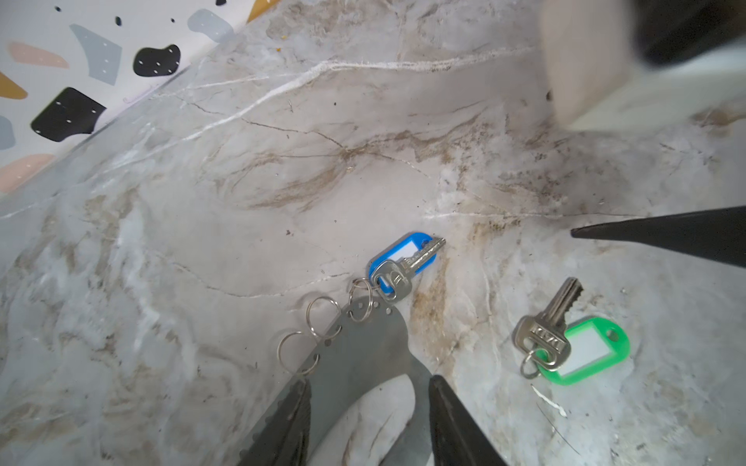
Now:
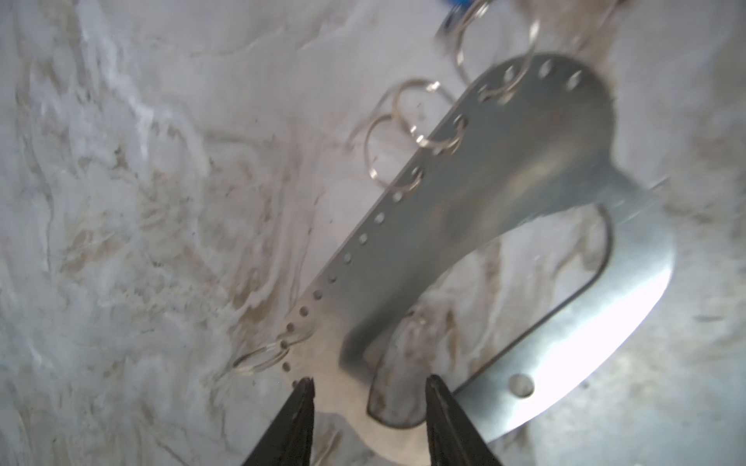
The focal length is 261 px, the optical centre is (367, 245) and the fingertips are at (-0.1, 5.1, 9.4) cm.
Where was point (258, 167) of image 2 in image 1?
[238, 384]
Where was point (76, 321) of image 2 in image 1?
out of view
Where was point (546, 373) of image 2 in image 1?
out of view
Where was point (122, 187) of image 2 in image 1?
[99, 369]
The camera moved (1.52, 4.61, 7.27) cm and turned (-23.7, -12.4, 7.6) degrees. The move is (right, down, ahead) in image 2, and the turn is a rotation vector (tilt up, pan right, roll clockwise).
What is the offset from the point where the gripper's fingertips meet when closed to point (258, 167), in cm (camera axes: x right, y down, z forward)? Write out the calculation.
In image 1: (238, 384)
Lens distortion: small, but non-square pixels can throw off triangulation
Depth ≈ 11.8 cm
Right of the camera ≈ -4.9 cm
Down from the camera ≈ -3.3 cm
Offset = (right, down, depth) - fingertips = (-4.9, -3.3, 11.8) - (-0.1, 5.1, 9.4) = (-4.8, -8.4, 2.4) cm
Between the fingers? no
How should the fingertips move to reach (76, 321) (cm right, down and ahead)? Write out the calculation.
In image 1: out of view, so can't triangulate
Depth ≈ 17.8 cm
Right of the camera ≈ -20.0 cm
Down from the camera ≈ 4.8 cm
Offset = (right, down, depth) - fingertips = (-20.0, 4.8, 17.8) - (-0.1, 5.1, 9.4) = (-19.9, -0.3, 8.4) cm
Between the fingers? no
